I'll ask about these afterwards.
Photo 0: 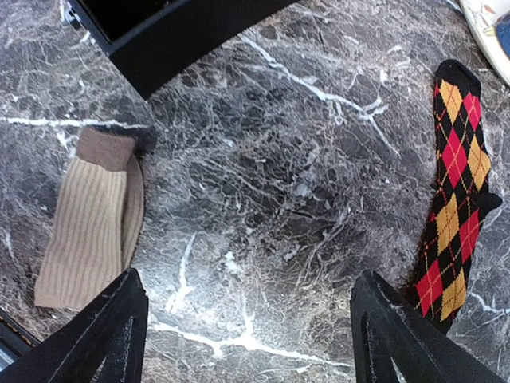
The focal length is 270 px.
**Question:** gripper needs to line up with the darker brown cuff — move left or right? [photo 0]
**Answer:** Left.

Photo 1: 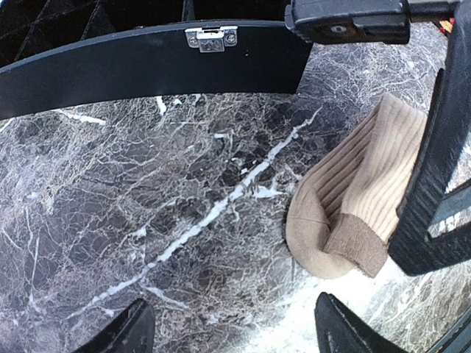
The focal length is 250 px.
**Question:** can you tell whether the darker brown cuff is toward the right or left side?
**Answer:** Right.

